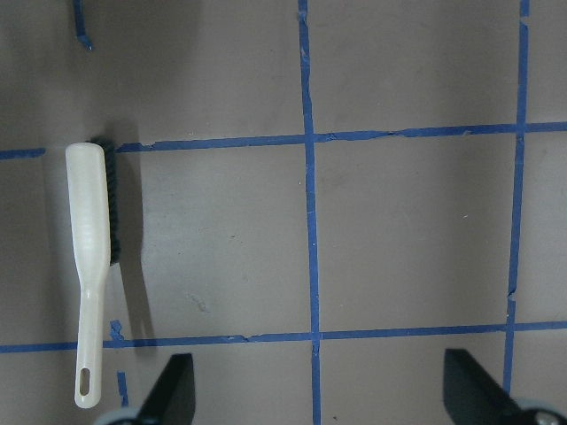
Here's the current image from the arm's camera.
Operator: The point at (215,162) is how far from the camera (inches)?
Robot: Around 18.5 inches.
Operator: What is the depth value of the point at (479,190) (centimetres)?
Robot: 47.3 centimetres from the camera.
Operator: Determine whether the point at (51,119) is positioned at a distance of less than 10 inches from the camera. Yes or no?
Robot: No.
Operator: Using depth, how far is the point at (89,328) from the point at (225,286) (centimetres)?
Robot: Straight line: 15.1 centimetres.
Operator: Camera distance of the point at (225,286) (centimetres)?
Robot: Approximately 49.6 centimetres.
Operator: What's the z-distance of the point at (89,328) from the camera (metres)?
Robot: Around 0.429 metres.
